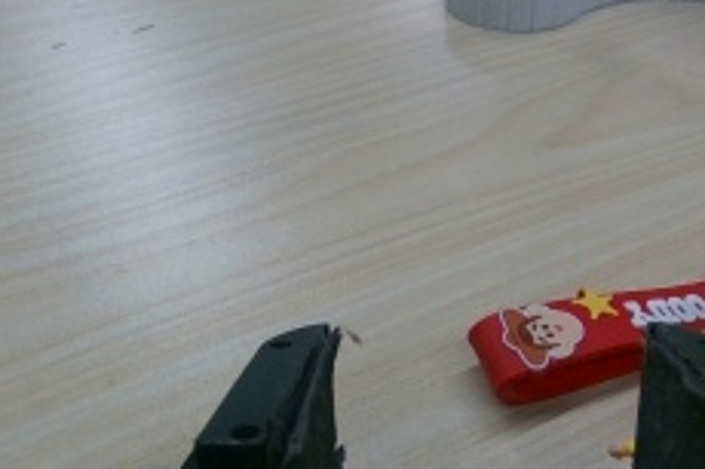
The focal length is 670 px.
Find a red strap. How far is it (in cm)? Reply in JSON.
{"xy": [559, 347], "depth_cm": 13.4}
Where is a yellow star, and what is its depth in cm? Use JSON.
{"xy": [590, 301], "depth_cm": 14.5}
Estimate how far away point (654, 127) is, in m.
0.217
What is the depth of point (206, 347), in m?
0.152
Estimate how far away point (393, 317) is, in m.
0.159
